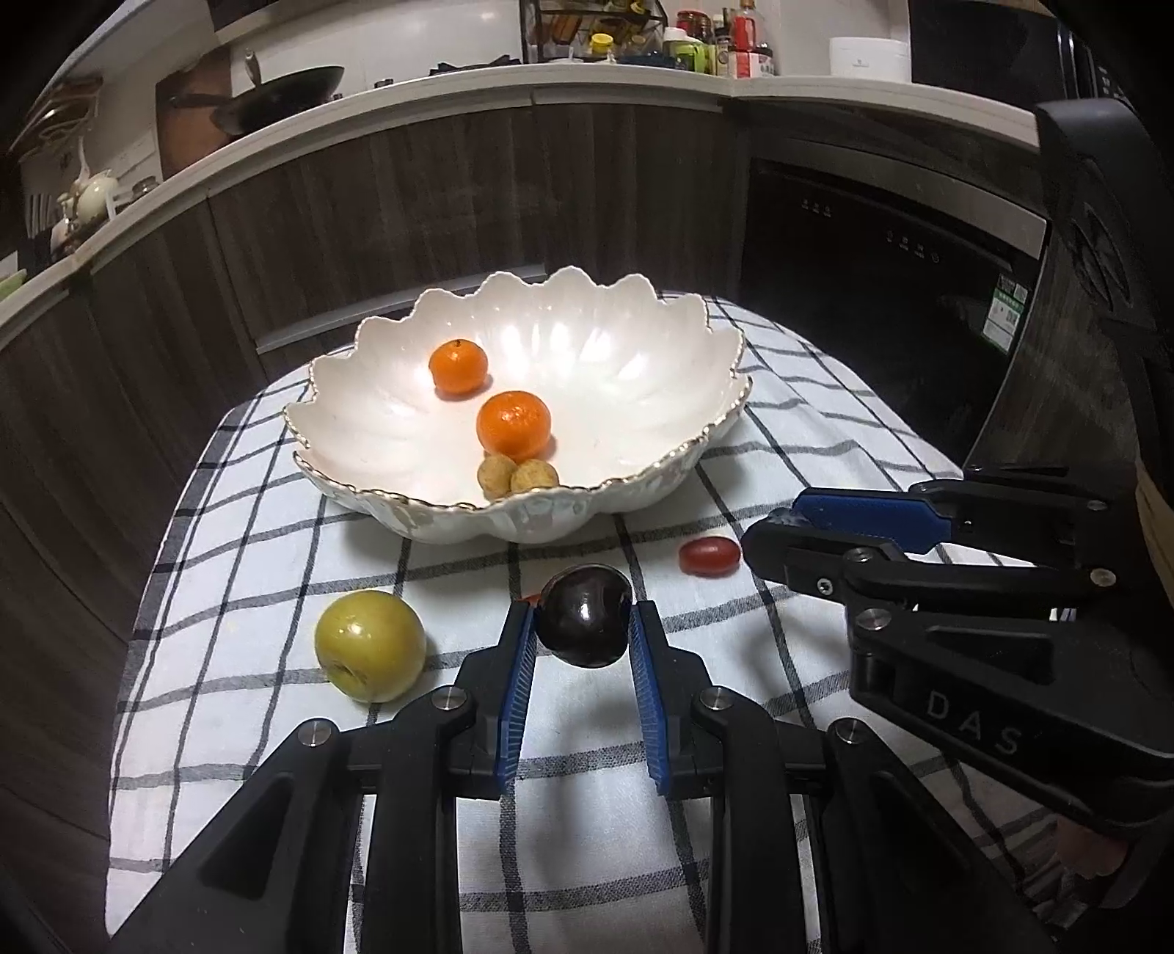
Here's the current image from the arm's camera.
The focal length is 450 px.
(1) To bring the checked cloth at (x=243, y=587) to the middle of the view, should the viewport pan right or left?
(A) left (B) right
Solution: (A) left
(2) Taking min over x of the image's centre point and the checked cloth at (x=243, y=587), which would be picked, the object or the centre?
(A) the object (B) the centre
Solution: (A) the object
